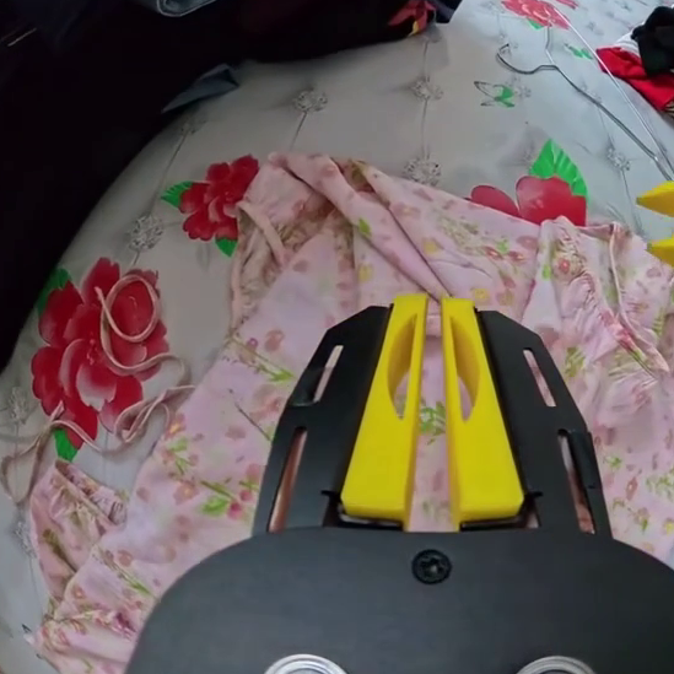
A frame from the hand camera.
Q1. Give me the direct distance from point (258, 433) to point (278, 278).
1) 19.9cm
2) 10.7cm
A1. 2)

Q2. Estimate the camera's range to point (278, 278).
1) 25.0cm
2) 17.8cm
A2. 1)

Q3. Is distance camera to point (325, 108) smaller than 20cm?
1) Yes
2) No
A3. 2)

Q4. I'd like to know the distance between point (249, 53) and point (325, 108).
1) 6.1cm
2) 12.7cm
A4. 2)

Q5. At what distance from the camera does point (249, 53) appear?
1) 9.2cm
2) 16.8cm
3) 30.9cm
A5. 3)

Q6. Is point (460, 106) nearer than 14cm to the camera or not?
1) No
2) Yes
A6. 1)

Q7. Could you check which is nearer to the camera, point (508, 0) or point (265, 258)?
1) point (265, 258)
2) point (508, 0)
A7. 1)

Q8. Say how far point (265, 258) is from point (508, 0).
1) 136.0cm
2) 62.4cm
3) 296.6cm
A8. 2)

